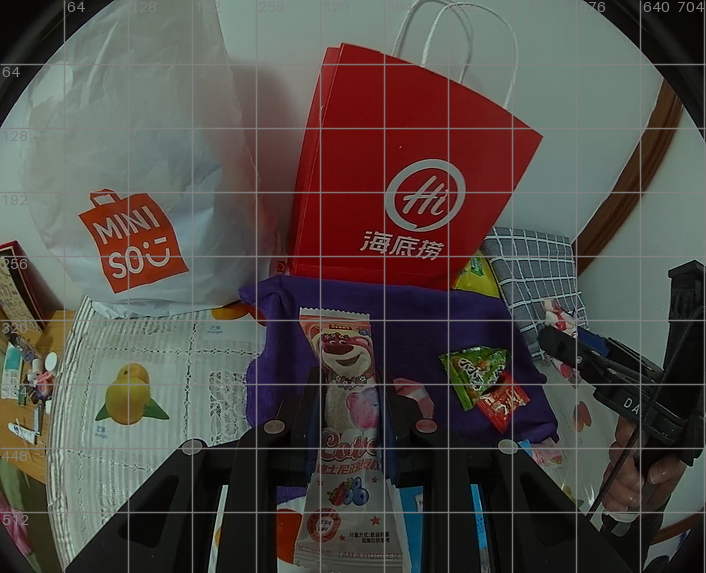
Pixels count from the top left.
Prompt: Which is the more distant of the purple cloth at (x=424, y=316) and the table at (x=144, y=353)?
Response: purple cloth

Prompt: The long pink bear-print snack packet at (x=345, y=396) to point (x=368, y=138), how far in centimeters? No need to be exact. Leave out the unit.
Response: 19

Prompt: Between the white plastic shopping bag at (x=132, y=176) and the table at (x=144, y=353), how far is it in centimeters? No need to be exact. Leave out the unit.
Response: 18

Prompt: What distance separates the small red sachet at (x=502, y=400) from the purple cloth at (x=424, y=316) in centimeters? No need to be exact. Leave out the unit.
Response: 15

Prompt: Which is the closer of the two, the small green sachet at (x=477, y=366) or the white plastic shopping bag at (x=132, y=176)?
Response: white plastic shopping bag

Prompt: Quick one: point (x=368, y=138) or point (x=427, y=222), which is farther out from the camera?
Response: point (x=427, y=222)

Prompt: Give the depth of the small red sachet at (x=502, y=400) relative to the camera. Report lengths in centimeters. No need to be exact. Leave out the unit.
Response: 27

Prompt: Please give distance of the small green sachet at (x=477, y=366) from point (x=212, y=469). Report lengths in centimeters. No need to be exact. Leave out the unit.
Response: 28

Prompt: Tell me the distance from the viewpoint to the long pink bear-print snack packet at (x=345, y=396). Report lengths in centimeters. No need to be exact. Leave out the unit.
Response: 10

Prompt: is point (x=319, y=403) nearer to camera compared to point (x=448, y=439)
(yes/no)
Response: no

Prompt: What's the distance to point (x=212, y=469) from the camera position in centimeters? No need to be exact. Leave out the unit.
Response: 6

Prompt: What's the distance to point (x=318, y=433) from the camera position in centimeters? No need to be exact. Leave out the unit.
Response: 9

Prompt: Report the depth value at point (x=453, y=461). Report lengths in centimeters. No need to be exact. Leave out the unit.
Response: 6

